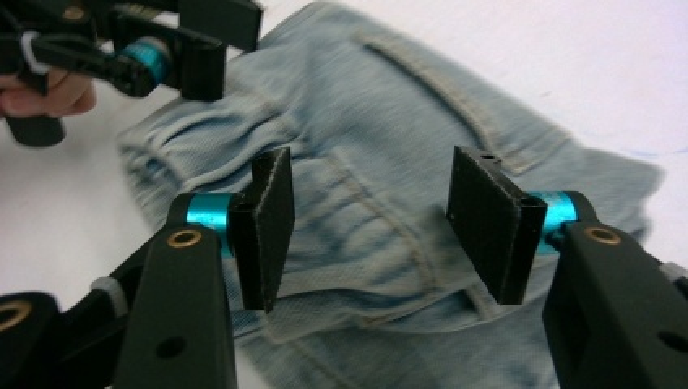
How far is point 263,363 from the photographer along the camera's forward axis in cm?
14.0

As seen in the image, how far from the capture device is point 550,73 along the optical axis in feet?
0.711

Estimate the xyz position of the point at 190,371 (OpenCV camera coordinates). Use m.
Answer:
(-0.019, 0.023, 0.044)

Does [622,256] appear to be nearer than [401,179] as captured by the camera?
Yes

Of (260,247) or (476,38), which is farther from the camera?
(476,38)

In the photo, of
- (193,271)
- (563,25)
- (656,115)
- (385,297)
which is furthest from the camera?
(563,25)

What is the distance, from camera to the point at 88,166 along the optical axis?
0.221 metres

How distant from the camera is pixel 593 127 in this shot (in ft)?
0.627

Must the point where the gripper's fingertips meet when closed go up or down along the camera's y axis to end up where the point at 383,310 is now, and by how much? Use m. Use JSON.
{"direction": "down", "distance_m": 0.039}

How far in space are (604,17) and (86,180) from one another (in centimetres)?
35.7

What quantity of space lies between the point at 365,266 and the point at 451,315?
38 millimetres

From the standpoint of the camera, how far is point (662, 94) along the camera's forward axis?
198 mm

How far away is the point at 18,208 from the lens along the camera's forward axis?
0.695 ft

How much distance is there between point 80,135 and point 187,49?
0.152m

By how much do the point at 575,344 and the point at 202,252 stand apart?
0.071m

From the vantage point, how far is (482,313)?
0.133 metres

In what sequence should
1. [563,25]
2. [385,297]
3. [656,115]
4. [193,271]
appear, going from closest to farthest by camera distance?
1. [193,271]
2. [385,297]
3. [656,115]
4. [563,25]

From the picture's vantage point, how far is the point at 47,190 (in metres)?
0.215

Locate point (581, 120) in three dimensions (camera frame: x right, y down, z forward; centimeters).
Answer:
(13.2, -4.1, 19.4)

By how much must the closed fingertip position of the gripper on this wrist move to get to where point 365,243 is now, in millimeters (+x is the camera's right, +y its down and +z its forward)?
(1, 15, 41)

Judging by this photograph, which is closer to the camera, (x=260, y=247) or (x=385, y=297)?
(x=260, y=247)

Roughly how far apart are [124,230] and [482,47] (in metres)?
0.250

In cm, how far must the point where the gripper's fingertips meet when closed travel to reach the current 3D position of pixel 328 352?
6.0

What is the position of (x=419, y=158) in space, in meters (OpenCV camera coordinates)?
(0.037, -0.018, 0.174)

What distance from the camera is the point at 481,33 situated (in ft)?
0.807

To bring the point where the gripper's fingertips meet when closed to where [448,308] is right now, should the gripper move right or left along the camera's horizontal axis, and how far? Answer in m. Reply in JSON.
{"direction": "right", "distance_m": 0.032}

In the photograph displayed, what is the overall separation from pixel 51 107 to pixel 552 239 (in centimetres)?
23.6
